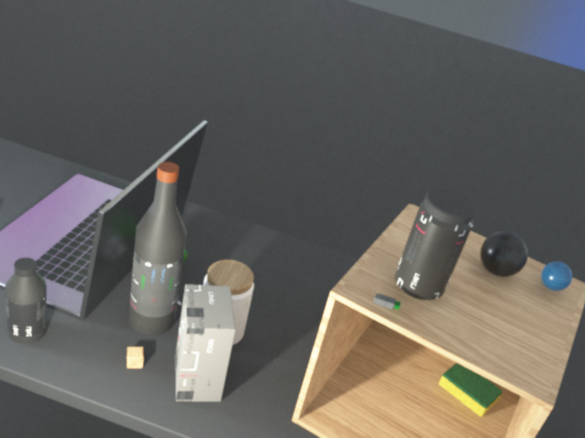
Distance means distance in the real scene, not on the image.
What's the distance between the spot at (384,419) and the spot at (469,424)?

Roughly 14.4 cm

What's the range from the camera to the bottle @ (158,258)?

Roughly 103.2 cm

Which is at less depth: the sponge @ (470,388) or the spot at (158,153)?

The sponge @ (470,388)

